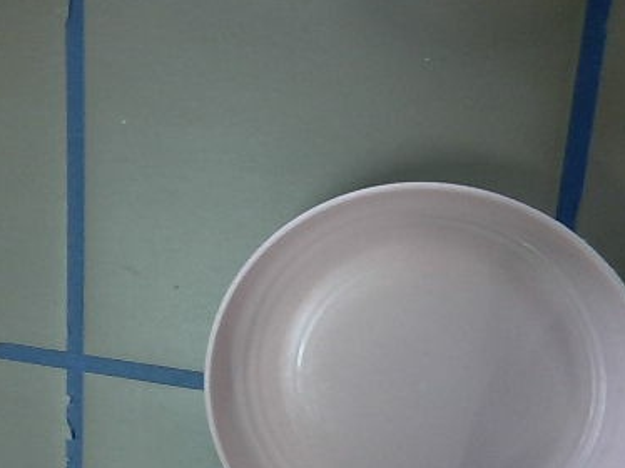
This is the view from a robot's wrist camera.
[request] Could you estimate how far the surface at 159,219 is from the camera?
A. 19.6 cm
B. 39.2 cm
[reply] B
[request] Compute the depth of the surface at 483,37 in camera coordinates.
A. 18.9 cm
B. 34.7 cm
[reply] B
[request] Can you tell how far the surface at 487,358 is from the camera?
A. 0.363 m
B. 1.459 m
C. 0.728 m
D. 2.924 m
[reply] A
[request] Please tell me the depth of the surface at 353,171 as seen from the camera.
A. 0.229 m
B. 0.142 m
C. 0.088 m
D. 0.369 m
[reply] D
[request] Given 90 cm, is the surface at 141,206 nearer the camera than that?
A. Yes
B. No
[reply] A
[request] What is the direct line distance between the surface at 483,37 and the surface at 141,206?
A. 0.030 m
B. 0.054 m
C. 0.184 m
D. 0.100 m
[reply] C
